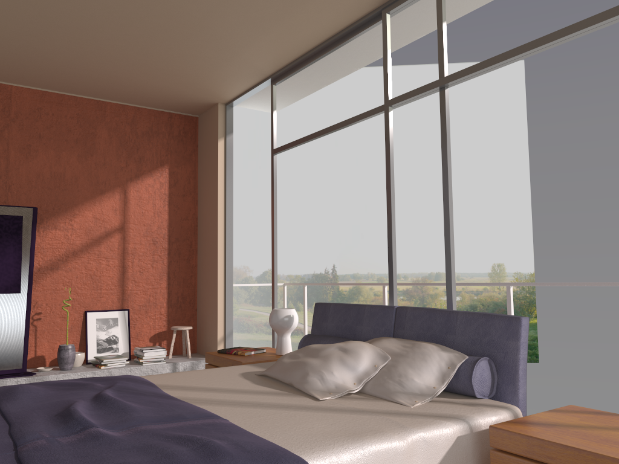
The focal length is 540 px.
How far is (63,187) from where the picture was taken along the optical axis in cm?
568

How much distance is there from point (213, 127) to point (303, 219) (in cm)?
1686

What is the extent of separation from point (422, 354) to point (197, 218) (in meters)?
4.41

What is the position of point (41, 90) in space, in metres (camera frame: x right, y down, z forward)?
(-2.82, -1.48, 5.64)

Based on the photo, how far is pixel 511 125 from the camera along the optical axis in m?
22.6

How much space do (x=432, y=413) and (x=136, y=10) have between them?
3.54m

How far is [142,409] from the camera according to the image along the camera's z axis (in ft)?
7.13

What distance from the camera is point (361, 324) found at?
11.1ft

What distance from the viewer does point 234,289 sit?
23066 mm

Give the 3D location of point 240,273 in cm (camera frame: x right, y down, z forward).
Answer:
(-298, 178, 2310)

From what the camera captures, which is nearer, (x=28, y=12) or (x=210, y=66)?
(x=28, y=12)

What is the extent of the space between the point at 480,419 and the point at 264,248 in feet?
69.3

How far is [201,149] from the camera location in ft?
21.3

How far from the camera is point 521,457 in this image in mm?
1924

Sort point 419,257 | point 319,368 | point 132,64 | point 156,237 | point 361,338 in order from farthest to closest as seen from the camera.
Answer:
point 419,257, point 156,237, point 132,64, point 361,338, point 319,368

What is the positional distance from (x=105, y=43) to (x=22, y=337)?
276 cm

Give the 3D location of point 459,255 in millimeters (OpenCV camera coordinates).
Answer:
(6236, 995, 22344)

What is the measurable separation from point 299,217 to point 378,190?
11.8 ft

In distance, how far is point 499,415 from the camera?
7.26ft

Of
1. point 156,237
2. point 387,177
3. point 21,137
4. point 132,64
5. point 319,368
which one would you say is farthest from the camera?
point 156,237

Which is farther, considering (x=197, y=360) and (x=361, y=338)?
(x=197, y=360)

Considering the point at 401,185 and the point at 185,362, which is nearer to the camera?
the point at 185,362

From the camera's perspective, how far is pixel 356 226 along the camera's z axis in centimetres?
2283
